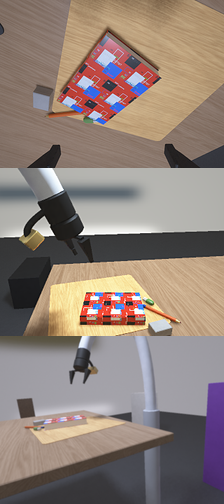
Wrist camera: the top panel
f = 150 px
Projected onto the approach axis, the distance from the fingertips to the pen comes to 0.241 m.
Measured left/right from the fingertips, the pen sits 0.123 m left.
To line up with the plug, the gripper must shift left.
